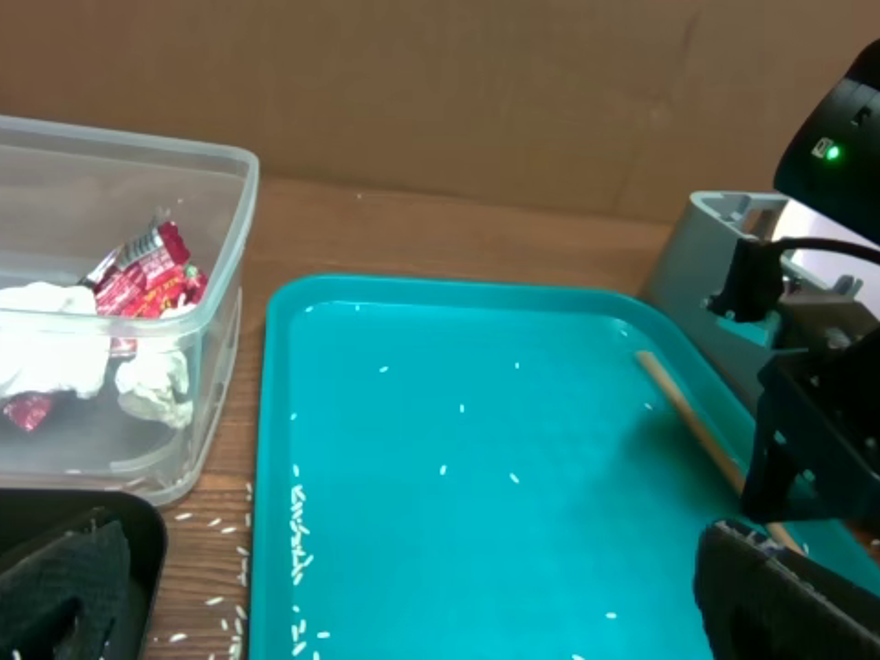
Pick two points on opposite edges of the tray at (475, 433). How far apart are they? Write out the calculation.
Physical size: about 26.0 cm
Edges: (259, 465), (726, 488)
Apparent size = sqrt((726 - 259)^2 + (488 - 465)^2) = 468 px
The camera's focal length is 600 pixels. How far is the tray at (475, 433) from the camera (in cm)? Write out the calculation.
Distance from the camera = focal length * physical size / apparent size = 600 * 26.0 / 468 = 33.3 cm
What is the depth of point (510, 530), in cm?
29.1
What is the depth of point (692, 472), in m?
0.35
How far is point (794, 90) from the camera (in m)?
0.59
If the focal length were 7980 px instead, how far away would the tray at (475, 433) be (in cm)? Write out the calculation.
Distance from the camera = focal length * physical size / apparent size = 7980 * 26.0 / 468 = 443.3 cm
